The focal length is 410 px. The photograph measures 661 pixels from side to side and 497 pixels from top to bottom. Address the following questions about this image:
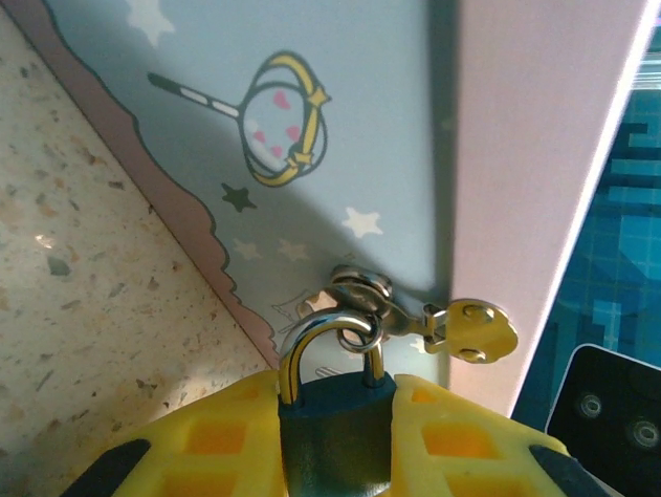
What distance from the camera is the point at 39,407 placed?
6.7cm

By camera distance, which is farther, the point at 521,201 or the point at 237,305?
the point at 237,305

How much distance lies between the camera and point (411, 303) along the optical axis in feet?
0.248

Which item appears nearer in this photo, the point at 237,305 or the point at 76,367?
the point at 76,367

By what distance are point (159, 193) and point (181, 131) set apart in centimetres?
2.1

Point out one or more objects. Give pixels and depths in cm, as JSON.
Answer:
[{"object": "teal-blue padlock", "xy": [334, 432], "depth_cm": 7.7}]

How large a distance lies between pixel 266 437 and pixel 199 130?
0.050 meters

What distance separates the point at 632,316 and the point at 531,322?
0.636 meters

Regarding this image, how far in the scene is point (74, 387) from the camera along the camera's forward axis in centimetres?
7.3

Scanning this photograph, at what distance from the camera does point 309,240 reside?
2.87 inches

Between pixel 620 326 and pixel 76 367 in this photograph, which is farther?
pixel 620 326

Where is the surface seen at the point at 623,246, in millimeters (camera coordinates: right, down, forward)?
(425, -2, 583)

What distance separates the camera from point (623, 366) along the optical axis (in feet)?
0.457

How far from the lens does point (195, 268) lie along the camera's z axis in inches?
3.88

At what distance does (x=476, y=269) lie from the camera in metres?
0.061

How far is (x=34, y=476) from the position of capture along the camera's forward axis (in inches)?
2.67

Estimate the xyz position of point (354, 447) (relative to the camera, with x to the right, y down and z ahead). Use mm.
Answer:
(5, 39, 79)

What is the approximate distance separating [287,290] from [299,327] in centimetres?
1.5
